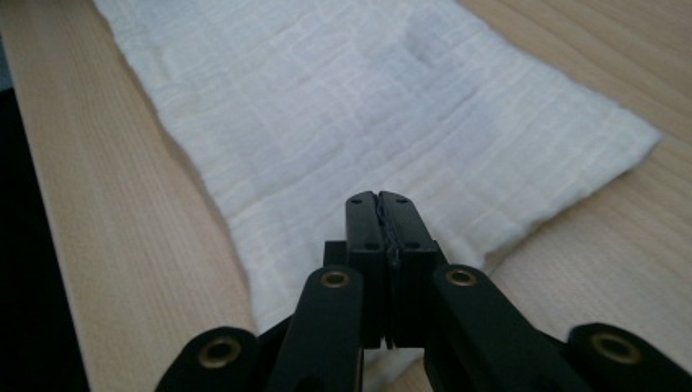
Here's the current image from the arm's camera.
the point at [438, 358] z distance from camera:
7 centimeters.
closer one (the point at [516, 126], the point at [106, 374]):
The point at [106, 374].
the point at [232, 371] depth value:
5 centimeters.
the point at [607, 236] z distance from camera:
12 centimeters.
the point at [604, 164] or the point at [276, 67] farther away:
The point at [276, 67].
the point at [232, 371] → the point at [607, 236] length:
12 centimeters.
